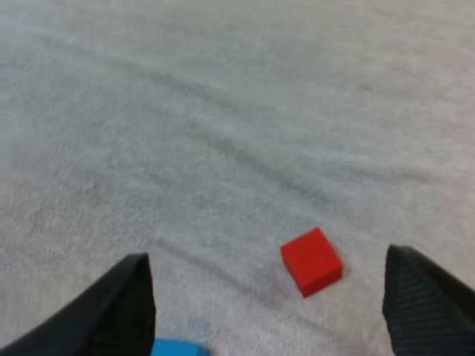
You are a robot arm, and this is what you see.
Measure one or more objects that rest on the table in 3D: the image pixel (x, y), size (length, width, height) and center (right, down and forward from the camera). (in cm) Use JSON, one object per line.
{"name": "red cube", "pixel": [311, 260], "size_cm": [4.1, 4.0, 3.6], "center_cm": [6.2, 7.5, 38.0]}

